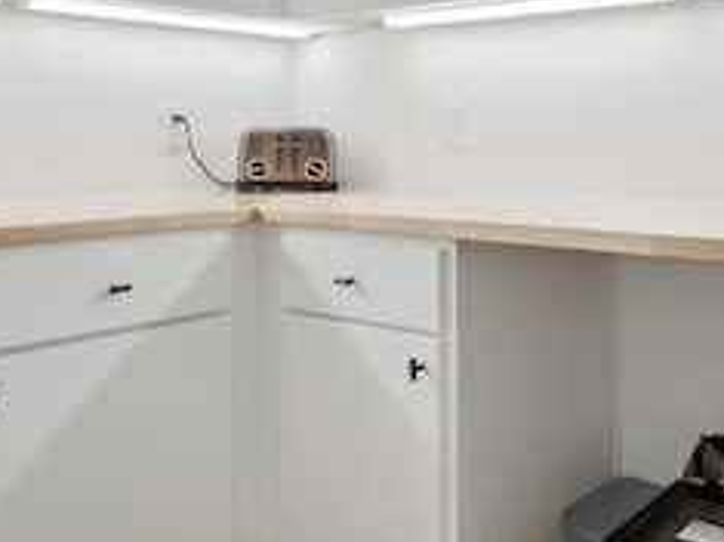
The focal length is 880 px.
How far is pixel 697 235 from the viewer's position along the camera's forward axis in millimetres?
1241

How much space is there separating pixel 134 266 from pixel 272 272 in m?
0.29

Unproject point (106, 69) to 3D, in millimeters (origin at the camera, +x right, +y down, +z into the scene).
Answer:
(-654, -537, 2336)

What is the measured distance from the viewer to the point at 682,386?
1930 mm

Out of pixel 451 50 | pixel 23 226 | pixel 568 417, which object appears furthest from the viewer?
pixel 451 50

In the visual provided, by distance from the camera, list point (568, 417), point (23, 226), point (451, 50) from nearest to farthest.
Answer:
point (23, 226), point (568, 417), point (451, 50)

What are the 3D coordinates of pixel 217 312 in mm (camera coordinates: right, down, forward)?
(-289, 74, 1901)

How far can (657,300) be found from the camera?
76.8 inches

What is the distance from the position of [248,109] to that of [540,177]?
0.96 m

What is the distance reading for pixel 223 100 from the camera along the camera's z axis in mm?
2557

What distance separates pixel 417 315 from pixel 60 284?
0.64 m

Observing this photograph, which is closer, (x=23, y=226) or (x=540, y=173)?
(x=23, y=226)

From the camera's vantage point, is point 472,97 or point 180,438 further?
point 472,97

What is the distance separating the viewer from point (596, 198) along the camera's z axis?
1989 millimetres

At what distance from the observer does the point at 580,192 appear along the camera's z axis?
2.04m

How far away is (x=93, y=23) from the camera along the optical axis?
2.30m

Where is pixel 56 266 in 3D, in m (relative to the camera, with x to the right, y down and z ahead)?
(-0.54, -0.02, 1.67)

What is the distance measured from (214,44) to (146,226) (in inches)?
37.1

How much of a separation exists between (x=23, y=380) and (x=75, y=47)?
38.7 inches

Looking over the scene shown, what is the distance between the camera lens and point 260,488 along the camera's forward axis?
79.2 inches

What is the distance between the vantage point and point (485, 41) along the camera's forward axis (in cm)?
219

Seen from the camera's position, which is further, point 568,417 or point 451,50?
point 451,50

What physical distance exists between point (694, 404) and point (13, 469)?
1.35m
